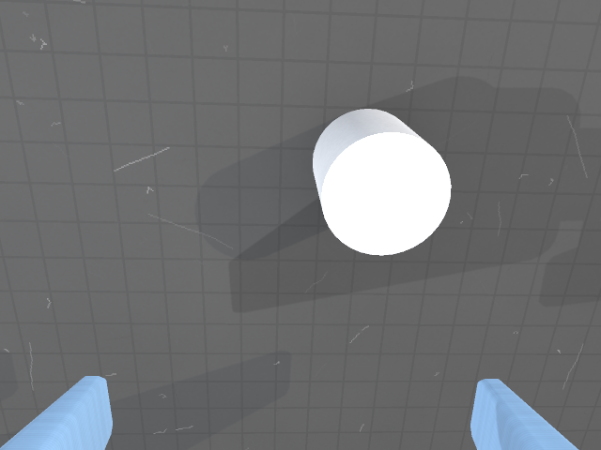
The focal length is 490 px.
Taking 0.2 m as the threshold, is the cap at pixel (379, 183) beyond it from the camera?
no
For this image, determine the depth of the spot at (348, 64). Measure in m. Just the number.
0.112
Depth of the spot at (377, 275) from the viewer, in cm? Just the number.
13.4
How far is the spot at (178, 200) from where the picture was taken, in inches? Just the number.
4.9
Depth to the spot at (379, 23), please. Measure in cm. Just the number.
10.9
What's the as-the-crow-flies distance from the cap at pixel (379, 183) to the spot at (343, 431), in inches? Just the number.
3.7
